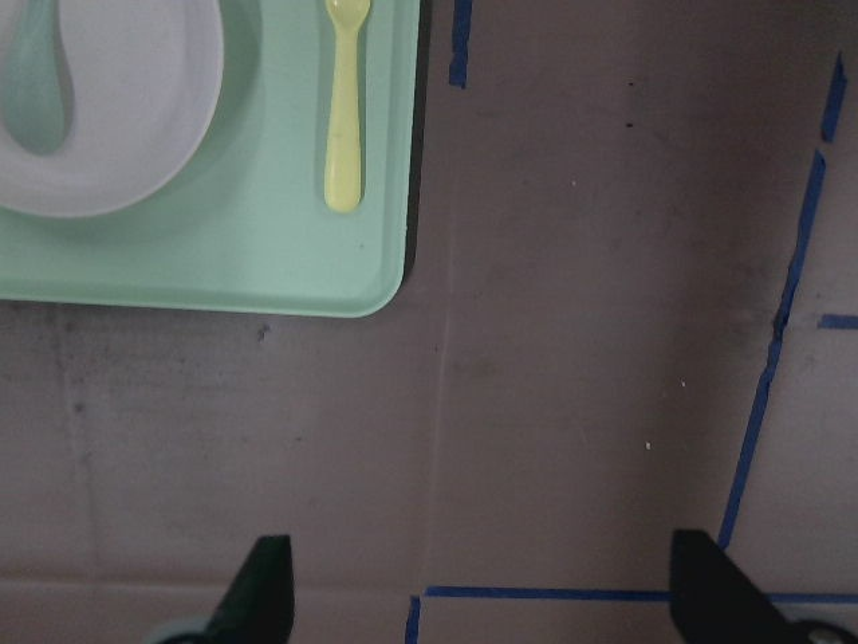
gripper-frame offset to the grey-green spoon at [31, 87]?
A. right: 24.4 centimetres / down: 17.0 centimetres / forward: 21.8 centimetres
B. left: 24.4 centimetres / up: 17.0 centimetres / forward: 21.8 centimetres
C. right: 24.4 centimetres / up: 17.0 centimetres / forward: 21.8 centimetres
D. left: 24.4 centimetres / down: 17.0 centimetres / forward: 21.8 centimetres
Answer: B
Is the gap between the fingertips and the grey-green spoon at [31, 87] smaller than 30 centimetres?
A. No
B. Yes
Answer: A
